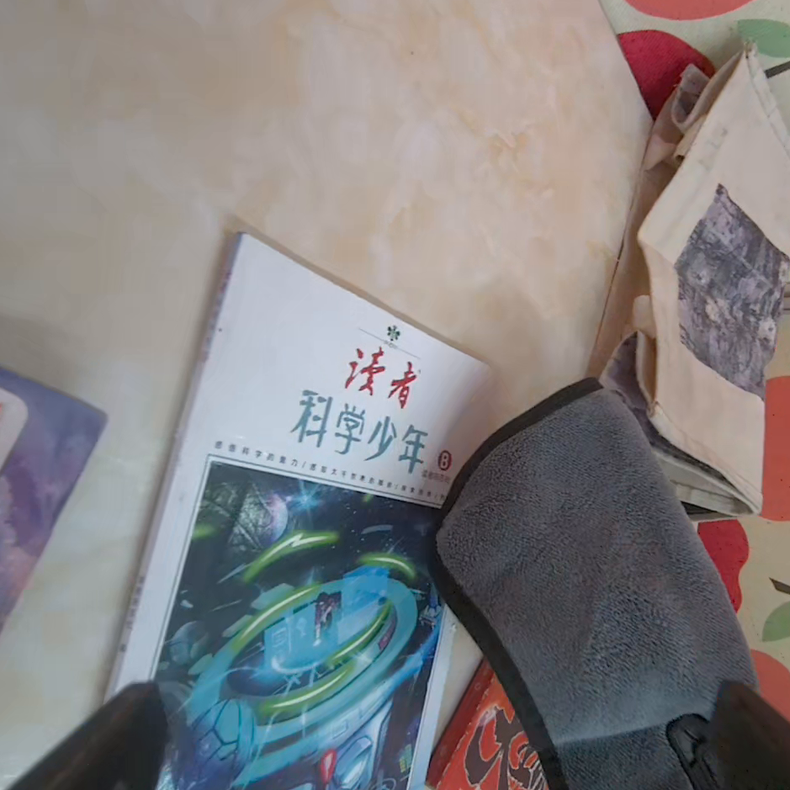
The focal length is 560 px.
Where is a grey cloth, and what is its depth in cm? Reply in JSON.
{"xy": [579, 581], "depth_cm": 25.3}
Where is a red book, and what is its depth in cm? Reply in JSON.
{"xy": [484, 775], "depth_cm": 35.3}
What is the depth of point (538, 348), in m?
0.407
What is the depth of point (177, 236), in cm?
21.1
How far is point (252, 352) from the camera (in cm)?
23.6
